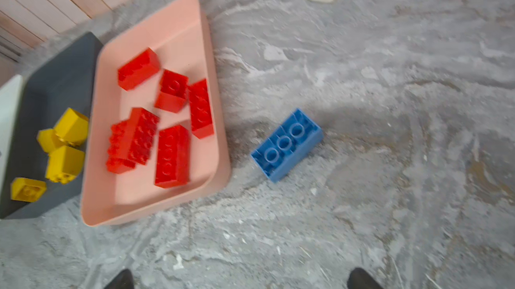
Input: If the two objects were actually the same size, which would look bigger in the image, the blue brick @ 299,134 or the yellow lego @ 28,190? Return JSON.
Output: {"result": "the blue brick"}
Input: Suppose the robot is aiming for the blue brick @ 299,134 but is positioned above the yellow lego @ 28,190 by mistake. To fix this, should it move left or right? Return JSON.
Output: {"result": "right"}
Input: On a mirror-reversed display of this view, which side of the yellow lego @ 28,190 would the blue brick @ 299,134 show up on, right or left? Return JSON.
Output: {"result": "left"}
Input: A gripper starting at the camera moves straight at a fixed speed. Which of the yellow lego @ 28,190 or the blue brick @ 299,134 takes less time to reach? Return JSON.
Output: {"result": "the blue brick"}
